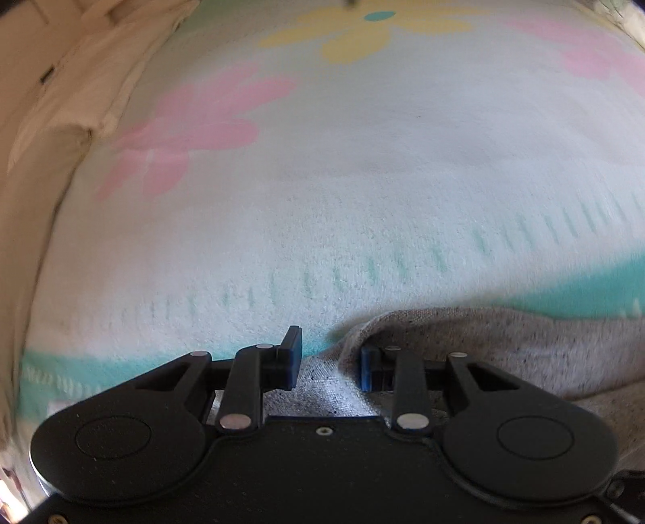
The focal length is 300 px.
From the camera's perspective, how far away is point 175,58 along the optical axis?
52.3cm

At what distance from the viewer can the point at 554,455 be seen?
41 mm

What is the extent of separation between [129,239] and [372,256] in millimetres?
270

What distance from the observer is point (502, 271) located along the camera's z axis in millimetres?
168

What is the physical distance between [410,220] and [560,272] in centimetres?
11.3

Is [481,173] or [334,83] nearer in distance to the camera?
[481,173]

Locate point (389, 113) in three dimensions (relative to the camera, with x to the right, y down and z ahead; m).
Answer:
(0.060, -0.147, 0.263)

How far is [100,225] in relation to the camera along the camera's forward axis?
0.325 metres

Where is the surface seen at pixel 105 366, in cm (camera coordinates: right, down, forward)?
(-21.4, 9.7, 22.2)

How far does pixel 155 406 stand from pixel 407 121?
280 millimetres

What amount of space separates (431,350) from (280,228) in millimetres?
137

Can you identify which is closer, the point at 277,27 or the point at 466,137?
the point at 466,137

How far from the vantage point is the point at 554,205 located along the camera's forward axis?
17.6 centimetres

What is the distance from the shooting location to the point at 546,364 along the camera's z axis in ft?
0.421

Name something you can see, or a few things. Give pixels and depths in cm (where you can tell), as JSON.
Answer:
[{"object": "pale flowered blanket", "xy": [363, 141], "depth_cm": 25.0}, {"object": "cream-coloured cloth", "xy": [61, 101]}, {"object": "pants", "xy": [484, 343], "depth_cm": 13.9}]

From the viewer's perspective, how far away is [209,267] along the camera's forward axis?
0.223m

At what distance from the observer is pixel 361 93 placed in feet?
0.940

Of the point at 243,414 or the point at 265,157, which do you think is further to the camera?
the point at 265,157
